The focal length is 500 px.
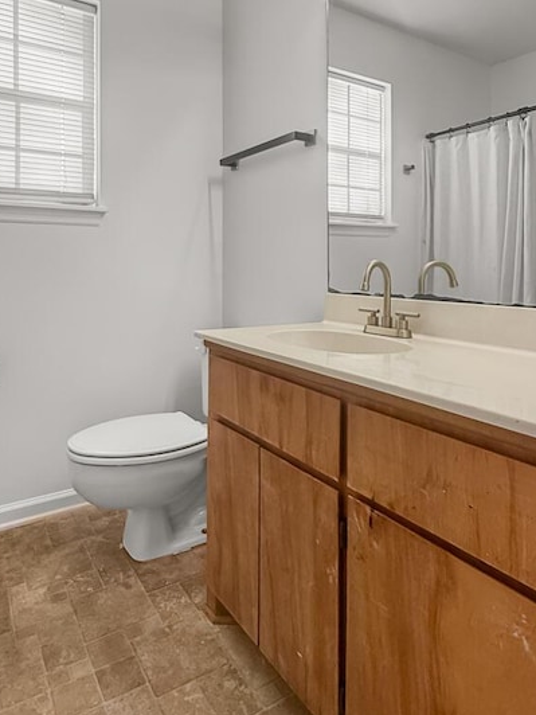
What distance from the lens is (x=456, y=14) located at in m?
1.33

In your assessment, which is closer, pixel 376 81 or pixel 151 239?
pixel 376 81

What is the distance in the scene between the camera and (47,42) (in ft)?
6.33

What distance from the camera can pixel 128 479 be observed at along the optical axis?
1.72m

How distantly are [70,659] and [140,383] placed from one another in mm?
1109

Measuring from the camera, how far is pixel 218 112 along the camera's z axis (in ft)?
7.76

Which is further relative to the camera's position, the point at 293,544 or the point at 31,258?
the point at 31,258

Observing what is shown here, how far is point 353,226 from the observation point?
5.75 ft

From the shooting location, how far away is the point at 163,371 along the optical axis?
2.42 m

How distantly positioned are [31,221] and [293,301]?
1131 mm

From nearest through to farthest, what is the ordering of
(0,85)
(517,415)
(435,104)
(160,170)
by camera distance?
(517,415)
(435,104)
(0,85)
(160,170)

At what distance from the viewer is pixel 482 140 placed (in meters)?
1.33

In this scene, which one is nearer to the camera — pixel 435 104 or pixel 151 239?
pixel 435 104

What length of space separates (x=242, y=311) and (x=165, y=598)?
1.19 metres

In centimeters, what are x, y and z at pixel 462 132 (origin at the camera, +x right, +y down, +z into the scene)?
(57, -66, 138)

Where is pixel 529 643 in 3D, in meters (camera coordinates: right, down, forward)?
(0.35, 0.37, 0.75)

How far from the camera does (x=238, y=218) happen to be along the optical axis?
7.74 ft

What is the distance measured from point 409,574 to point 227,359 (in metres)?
0.71

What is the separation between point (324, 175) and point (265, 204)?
41cm

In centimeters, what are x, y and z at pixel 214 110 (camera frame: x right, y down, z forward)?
(-27, -124, 235)

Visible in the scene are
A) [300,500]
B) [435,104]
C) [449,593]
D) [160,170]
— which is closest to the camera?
[449,593]

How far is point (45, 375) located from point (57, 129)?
1050 mm

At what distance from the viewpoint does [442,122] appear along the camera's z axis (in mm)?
1418
